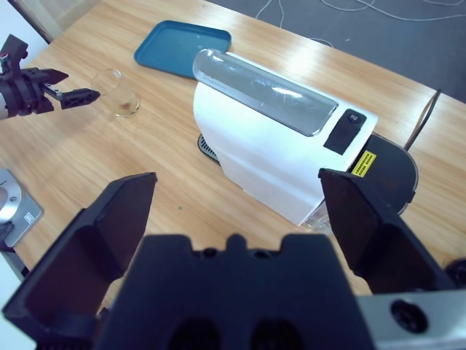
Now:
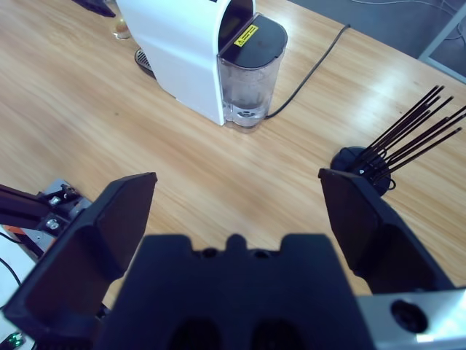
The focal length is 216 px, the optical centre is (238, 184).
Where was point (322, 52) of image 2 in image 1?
[412, 126]
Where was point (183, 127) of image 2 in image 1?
[254, 227]
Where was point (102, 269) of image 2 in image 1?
on the gripper
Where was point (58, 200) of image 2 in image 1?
hidden
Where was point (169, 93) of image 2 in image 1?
[235, 183]
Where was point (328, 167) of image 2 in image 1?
hidden
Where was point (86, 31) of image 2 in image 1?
[141, 105]
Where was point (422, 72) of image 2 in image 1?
out of view
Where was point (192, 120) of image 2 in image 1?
[263, 218]
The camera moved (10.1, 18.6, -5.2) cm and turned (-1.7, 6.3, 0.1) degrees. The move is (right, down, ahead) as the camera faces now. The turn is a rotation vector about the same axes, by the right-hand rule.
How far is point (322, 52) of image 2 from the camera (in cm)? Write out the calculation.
Same point in image 1: (412, 126)
Lens distortion: small
With the camera's turn undone = (412, 126) rotated by (1.7, -6.3, -0.1) degrees = (377, 124)
Parallax in y = 124 − 52 = 72 px
Pixels from centre = 124 − 184 = -60 px
Depth = (focal length × move down − pixels from centre × move ahead) ÷ parallax = (216 × 18.6 − (-60) × (-5.2)) ÷ 72 = (4017.6 − 312) ÷ 72 = 3705.6 ÷ 72 = 51.5 cm
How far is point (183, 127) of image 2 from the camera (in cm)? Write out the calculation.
Same point in image 1: (254, 227)
Lens distortion: small
With the camera's turn undone = (254, 227) rotated by (1.7, -6.3, -0.1) degrees = (230, 220)
Parallax in y = 220 − 127 = 93 px
Pixels from centre = 220 − 184 = 36 px
Depth = (focal length × move down − pixels from centre × move ahead) ÷ parallax = (216 × 18.6 − 36 × (-5.2)) ÷ 93 = (4017.6 − (-187.2)) ÷ 93 = 4204.8 ÷ 93 = 45.2 cm
